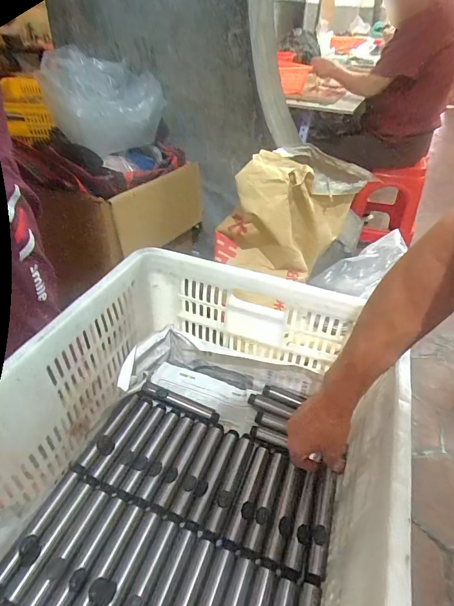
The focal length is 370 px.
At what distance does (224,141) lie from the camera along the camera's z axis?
4.125 ft

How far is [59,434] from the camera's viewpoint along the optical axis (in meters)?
0.494

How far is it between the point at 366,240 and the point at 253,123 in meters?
0.810

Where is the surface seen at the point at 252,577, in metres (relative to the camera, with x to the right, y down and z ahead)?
(0.031, 0.333, 0.446)

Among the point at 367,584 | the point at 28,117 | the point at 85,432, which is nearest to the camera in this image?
the point at 367,584

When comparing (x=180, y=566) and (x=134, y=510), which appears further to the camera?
(x=134, y=510)

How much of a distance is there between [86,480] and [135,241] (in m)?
0.781

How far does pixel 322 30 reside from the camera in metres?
2.024

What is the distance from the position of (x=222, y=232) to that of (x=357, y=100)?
78.0cm

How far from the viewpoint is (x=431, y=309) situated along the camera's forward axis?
364 mm

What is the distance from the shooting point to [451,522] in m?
0.894

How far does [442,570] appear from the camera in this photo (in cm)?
81.0

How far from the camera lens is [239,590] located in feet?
1.430

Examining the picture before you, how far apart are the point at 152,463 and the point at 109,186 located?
771 mm

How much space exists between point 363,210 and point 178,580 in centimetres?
177.3

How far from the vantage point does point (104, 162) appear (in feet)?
3.509

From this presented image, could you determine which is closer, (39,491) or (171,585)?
(171,585)

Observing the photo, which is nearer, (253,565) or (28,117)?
(253,565)

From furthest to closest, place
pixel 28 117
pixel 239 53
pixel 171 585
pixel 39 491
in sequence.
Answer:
pixel 28 117 → pixel 239 53 → pixel 39 491 → pixel 171 585

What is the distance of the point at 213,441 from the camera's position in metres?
0.585

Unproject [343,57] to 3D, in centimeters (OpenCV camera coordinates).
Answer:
(59.5, -124.8, 187.5)

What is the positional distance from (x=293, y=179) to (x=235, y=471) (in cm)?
76.3

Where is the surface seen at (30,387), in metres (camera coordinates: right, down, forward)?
(-0.228, 0.098, 0.425)
